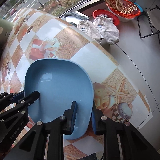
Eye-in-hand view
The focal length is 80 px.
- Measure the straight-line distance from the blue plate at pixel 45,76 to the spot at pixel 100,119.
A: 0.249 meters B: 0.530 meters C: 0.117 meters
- C
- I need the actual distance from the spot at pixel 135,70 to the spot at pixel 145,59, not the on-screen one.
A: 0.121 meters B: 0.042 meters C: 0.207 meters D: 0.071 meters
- C
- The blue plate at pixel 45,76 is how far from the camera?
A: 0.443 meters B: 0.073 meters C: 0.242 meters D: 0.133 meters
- D
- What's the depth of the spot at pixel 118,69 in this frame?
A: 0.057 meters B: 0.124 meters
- B
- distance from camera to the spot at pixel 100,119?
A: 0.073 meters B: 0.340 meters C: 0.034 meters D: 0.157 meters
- A
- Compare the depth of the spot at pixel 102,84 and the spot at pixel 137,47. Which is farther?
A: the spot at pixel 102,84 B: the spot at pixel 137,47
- B
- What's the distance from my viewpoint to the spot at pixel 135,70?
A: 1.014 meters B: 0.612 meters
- B
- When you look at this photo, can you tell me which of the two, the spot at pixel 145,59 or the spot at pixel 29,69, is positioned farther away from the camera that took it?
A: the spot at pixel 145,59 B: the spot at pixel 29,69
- A
